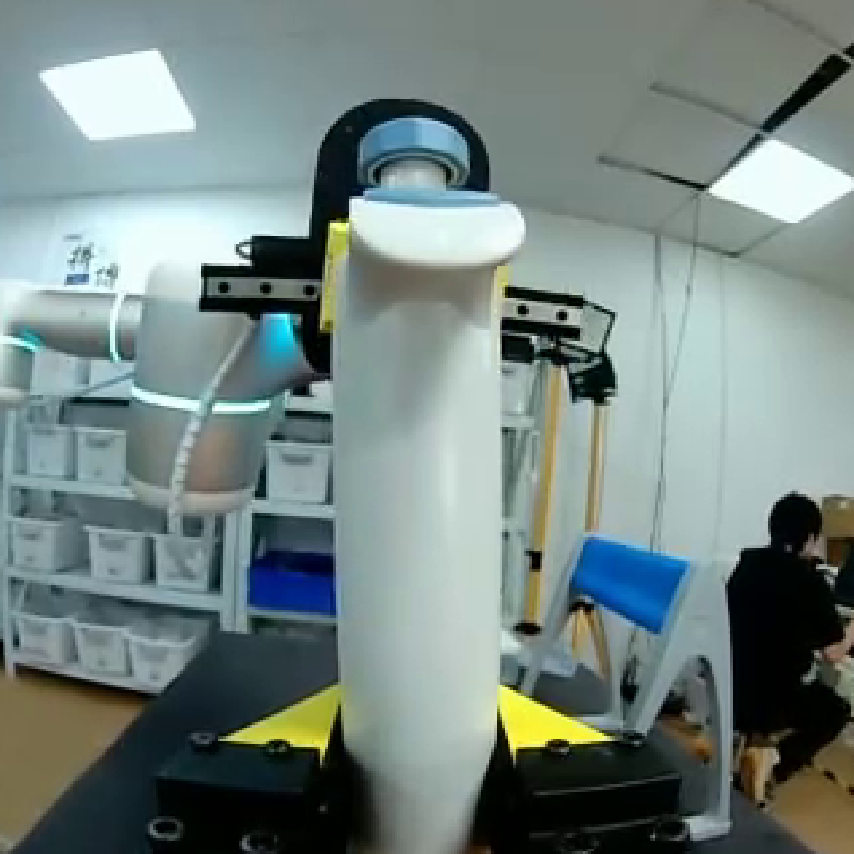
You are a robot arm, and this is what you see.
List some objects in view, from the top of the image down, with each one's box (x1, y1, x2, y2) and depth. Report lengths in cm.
- white storage bin: [24, 424, 75, 478]; 214.7 cm
- white storage bin: [73, 427, 126, 486]; 213.1 cm
- white storage bin: [266, 440, 333, 505]; 220.7 cm
- white storage bin: [11, 516, 86, 572]; 207.0 cm
- white storage bin: [86, 526, 153, 585]; 215.2 cm
- white storage bin: [153, 534, 218, 591]; 220.6 cm
- blue and white chair: [518, 534, 733, 841]; 40.8 cm
- white storage bin: [13, 610, 75, 666]; 205.3 cm
- white storage bin: [129, 615, 209, 690]; 207.8 cm

